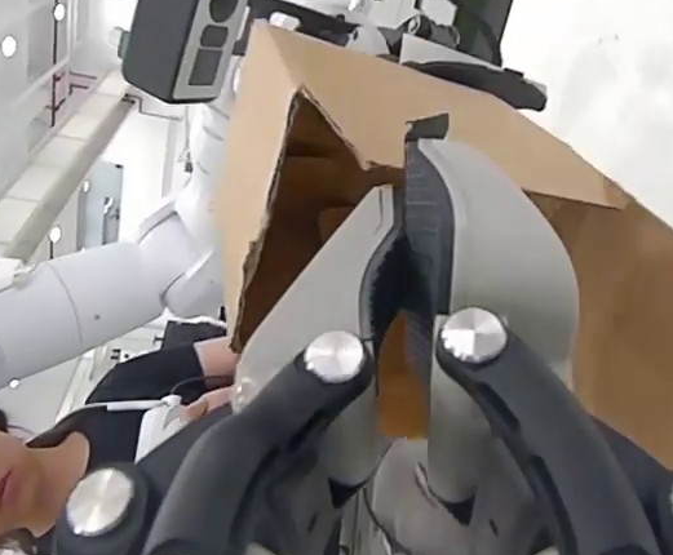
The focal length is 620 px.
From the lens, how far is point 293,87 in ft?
0.51

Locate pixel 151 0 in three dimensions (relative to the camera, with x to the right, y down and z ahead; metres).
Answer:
(-0.077, -0.114, 0.250)

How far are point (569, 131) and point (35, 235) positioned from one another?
5412 mm

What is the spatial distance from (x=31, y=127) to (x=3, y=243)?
50.00 inches

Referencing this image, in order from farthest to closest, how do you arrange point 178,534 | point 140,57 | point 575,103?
point 575,103 → point 140,57 → point 178,534

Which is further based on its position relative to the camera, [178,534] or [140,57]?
[140,57]

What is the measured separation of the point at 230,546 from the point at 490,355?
0.124 feet

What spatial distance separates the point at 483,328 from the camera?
0.09 metres

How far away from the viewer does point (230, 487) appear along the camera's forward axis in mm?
77

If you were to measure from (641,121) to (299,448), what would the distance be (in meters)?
0.38

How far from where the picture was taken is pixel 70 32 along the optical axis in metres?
5.81

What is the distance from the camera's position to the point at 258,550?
7.2 cm

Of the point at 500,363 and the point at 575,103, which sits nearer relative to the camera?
the point at 500,363

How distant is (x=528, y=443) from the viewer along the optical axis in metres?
0.07

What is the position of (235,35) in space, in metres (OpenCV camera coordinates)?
(-0.047, -0.110, 0.272)

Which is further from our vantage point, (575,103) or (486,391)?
(575,103)

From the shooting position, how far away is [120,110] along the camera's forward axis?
568.3 centimetres

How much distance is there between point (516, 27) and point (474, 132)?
0.47 m

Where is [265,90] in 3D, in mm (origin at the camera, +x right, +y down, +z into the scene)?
(-21, -55, 177)

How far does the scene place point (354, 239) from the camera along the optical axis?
11.4cm

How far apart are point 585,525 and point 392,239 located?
60 millimetres

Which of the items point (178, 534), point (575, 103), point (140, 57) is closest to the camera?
point (178, 534)

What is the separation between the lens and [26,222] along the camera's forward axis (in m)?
5.28
